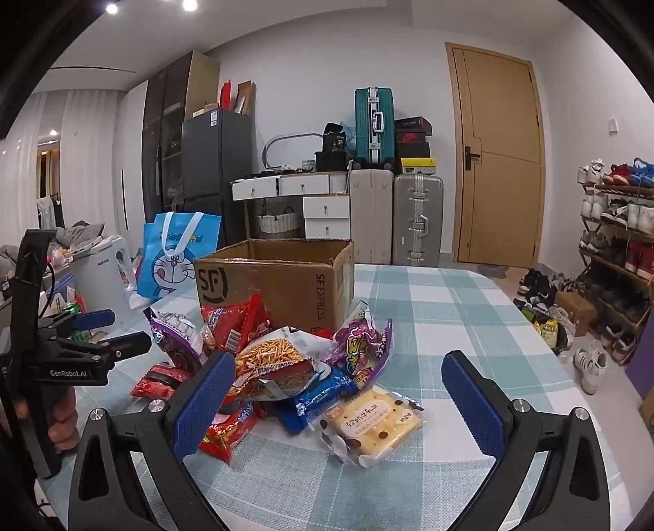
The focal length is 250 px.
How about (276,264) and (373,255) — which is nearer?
(276,264)

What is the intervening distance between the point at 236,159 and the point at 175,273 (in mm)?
1916

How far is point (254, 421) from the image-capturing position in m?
0.19

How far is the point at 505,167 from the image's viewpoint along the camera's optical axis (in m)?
1.87

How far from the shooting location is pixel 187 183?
2.01 m

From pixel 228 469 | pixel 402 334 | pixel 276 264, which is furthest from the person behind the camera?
pixel 402 334

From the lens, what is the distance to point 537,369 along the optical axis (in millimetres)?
227

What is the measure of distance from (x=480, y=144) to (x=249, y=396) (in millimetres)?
2614

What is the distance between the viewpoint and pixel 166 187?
219.1 centimetres

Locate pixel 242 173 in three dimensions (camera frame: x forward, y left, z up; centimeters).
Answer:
(217.3, 94.6, 107.5)

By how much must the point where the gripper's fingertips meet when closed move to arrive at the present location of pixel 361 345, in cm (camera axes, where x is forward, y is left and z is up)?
(11.8, -2.1, -2.7)

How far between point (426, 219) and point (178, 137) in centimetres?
258.8

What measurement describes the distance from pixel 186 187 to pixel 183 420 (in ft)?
8.71

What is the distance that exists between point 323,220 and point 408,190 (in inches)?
26.80

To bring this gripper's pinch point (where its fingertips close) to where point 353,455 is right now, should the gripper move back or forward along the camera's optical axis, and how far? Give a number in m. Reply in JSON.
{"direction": "forward", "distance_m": 0.026}

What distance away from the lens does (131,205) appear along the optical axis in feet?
7.54

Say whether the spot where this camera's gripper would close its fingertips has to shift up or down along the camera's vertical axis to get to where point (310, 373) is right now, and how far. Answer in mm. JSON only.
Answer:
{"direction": "down", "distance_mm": 23}

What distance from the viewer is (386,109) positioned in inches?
59.92

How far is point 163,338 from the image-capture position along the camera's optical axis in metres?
0.19

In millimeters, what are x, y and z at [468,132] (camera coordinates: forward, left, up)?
(1837, -1233, 1427)

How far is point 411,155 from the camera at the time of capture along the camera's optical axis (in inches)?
66.43

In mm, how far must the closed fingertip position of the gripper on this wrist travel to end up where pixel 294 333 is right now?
90

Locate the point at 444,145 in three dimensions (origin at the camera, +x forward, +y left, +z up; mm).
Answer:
(1930, -986, 1283)

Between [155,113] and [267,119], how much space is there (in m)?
1.44

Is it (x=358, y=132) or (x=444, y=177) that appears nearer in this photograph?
(x=358, y=132)

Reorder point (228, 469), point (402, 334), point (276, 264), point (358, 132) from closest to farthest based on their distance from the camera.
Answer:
1. point (228, 469)
2. point (276, 264)
3. point (402, 334)
4. point (358, 132)

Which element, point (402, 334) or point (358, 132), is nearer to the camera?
point (402, 334)
